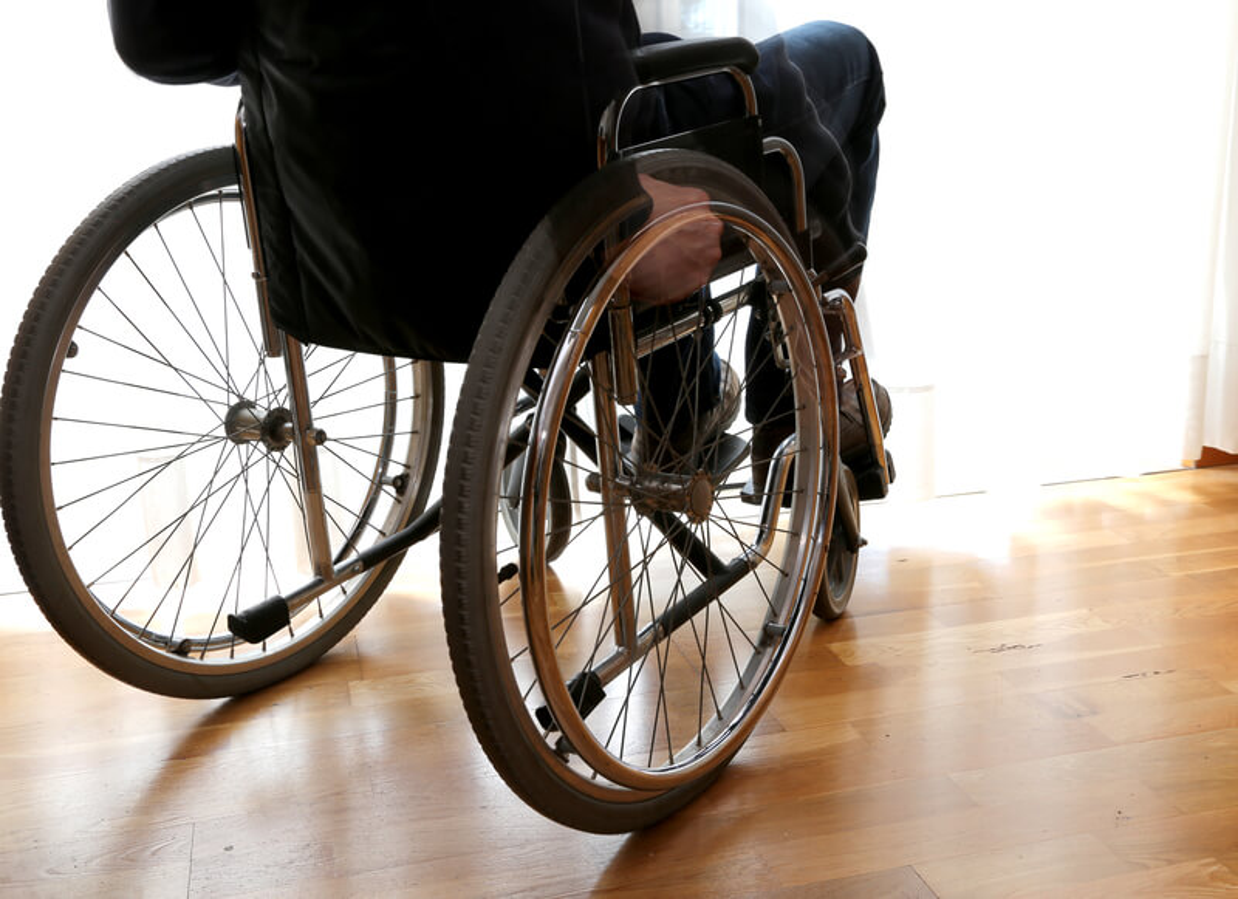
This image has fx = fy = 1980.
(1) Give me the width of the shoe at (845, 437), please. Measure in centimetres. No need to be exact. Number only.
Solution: 9
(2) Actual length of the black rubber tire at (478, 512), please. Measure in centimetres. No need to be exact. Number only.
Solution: 52
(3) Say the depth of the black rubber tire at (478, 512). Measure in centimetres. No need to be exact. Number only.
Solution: 158
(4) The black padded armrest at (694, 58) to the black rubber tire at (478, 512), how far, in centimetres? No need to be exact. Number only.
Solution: 45
